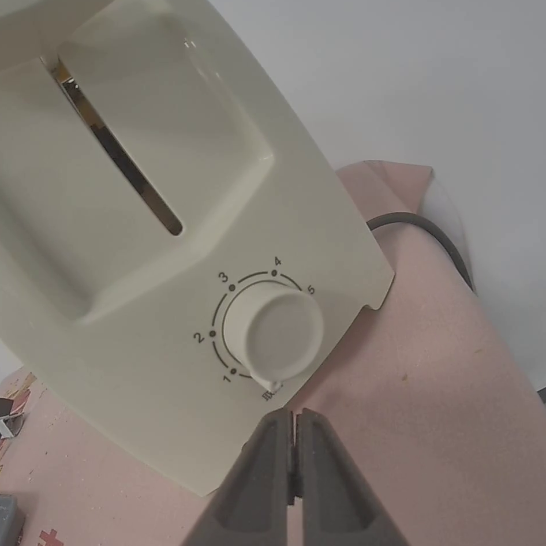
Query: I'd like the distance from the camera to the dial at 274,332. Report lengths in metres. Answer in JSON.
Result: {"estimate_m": 0.085}
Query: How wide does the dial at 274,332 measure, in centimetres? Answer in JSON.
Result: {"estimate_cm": 2.8}
